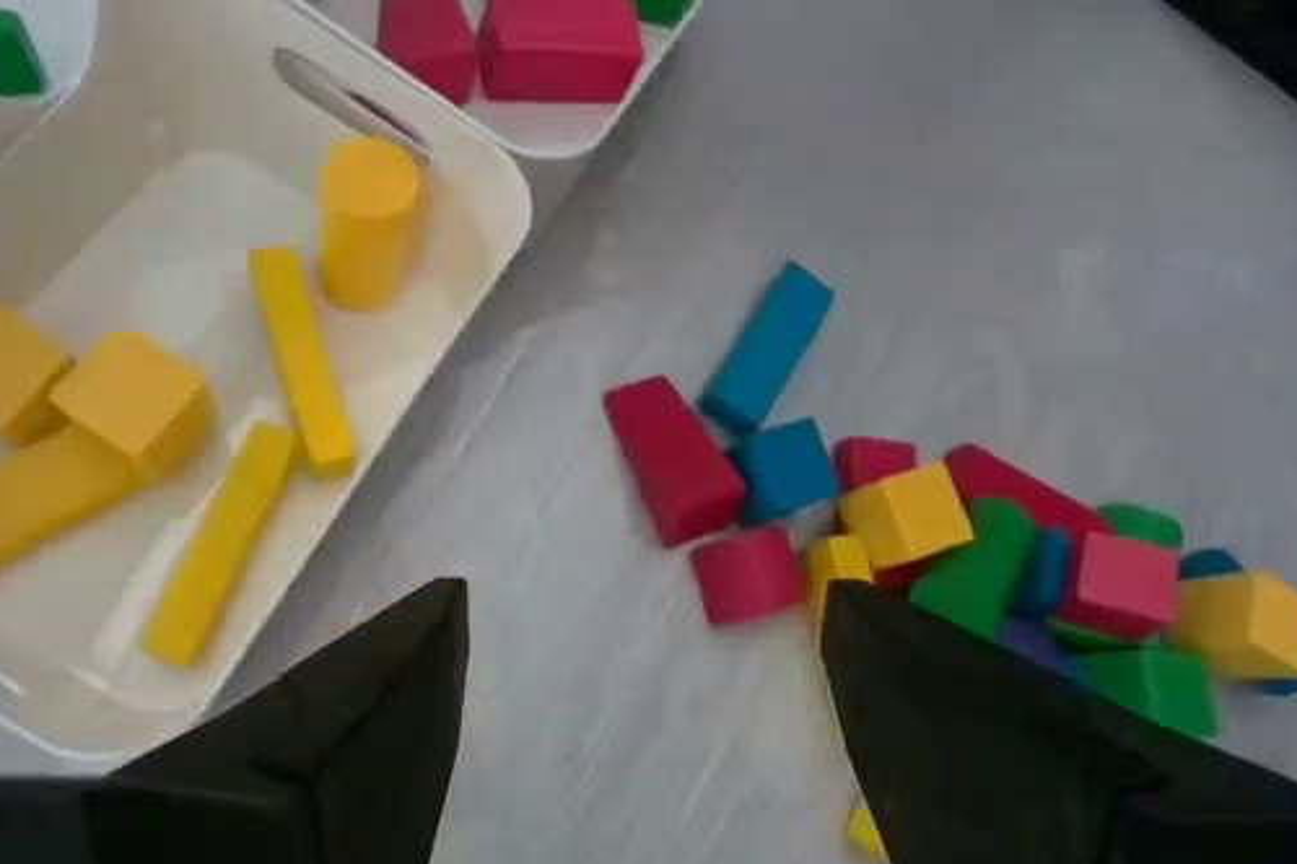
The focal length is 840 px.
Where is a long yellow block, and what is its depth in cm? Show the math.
Pixel: (206, 579)
Endpoints: (164, 661), (281, 426)
Span in pixels = sqrt((281 - 164)**2 + (661 - 426)**2) = 263 px
Physical span ~ 7.7 cm
Depth = focal length * physical span / span in pixels = 840 * 7.7 / 263 = 24.6 cm
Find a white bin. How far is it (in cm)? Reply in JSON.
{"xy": [102, 232], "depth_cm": 28.8}
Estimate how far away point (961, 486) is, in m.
0.342
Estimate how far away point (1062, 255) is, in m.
0.411
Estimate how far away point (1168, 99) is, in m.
0.465
